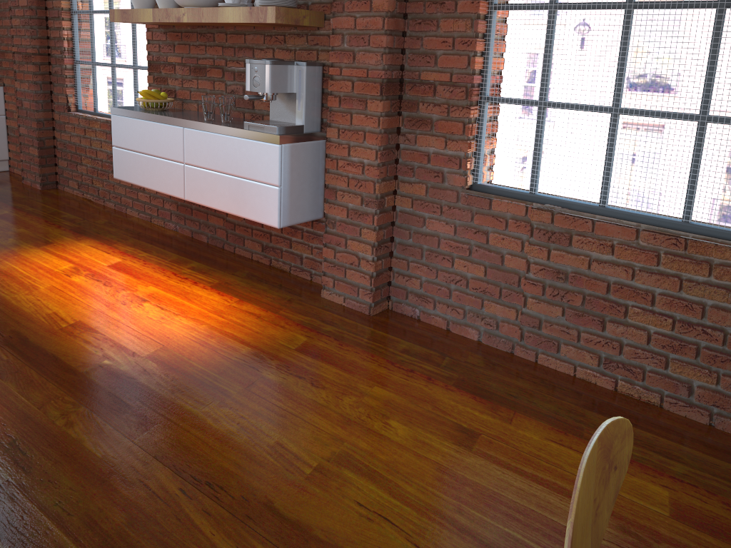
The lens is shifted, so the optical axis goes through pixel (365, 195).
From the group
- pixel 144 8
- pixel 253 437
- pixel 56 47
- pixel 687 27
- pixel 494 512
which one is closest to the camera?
pixel 494 512

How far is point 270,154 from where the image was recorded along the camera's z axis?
10.3 feet

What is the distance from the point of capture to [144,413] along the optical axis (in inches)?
87.5

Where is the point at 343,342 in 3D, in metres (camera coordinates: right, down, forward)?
(-0.10, 0.67, 2.84)

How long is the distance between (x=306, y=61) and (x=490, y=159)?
111 centimetres

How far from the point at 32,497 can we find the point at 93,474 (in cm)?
17

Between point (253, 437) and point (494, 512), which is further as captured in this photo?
point (253, 437)

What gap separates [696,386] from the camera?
2.33 metres

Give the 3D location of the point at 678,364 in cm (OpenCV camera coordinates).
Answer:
(118, 64, 236)

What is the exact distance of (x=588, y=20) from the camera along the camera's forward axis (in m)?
6.31

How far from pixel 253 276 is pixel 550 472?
207 centimetres

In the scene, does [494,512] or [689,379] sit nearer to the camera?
[494,512]

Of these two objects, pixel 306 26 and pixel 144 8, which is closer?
pixel 306 26

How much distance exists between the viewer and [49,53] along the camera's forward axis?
19.1 ft

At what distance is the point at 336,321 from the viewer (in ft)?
10.0

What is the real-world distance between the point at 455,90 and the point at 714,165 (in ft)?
14.1

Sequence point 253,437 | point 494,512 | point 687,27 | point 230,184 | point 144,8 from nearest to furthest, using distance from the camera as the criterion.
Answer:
point 494,512, point 253,437, point 230,184, point 144,8, point 687,27

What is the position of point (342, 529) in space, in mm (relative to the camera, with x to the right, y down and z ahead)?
(-64, 918, 1726)

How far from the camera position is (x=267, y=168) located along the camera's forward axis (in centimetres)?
319

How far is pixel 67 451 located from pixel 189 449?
15.0 inches

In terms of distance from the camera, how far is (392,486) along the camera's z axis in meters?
1.90

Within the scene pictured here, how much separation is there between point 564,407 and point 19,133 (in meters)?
5.16

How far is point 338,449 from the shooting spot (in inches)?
81.6
